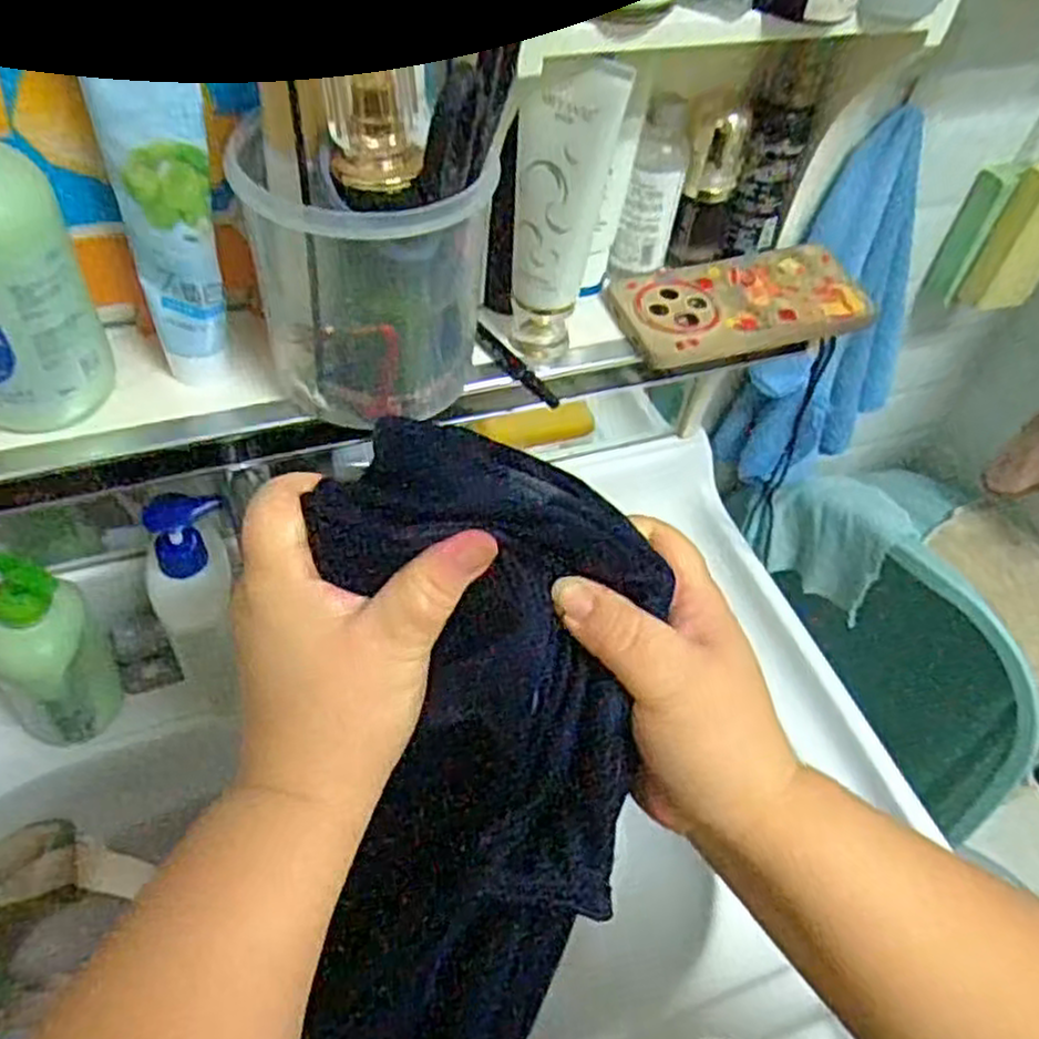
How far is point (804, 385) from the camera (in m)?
0.653
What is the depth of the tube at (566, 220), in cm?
44.6
